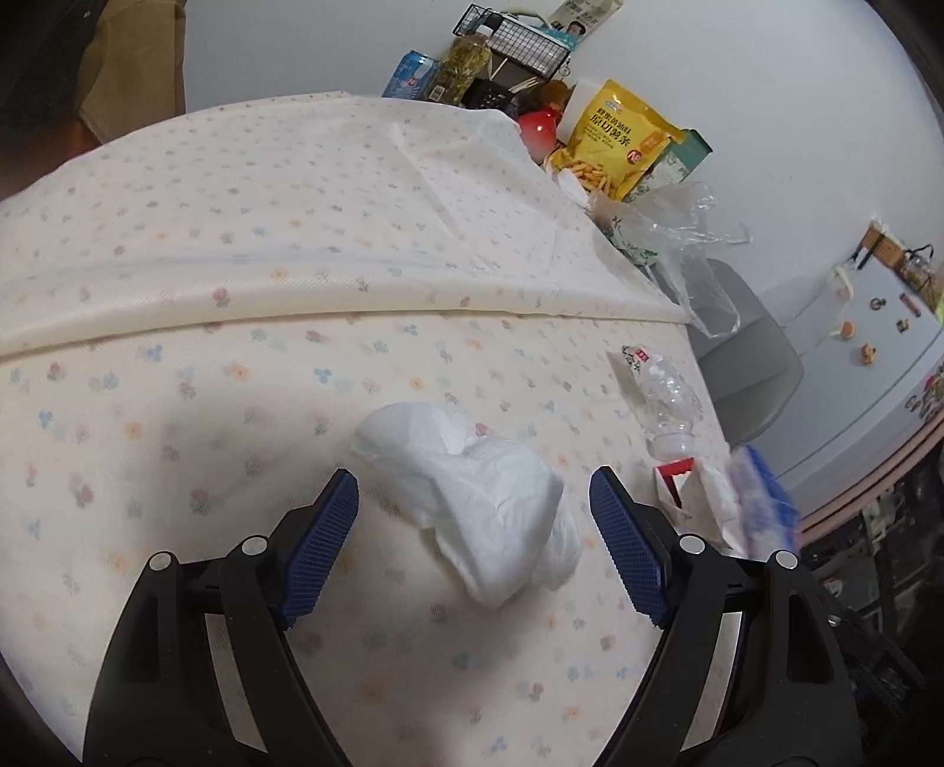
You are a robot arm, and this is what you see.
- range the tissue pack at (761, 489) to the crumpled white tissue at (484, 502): 13 centimetres
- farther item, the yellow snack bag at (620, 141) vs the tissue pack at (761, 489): The yellow snack bag
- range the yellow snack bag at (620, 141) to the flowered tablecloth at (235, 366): 79 centimetres
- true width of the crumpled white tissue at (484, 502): 5 centimetres
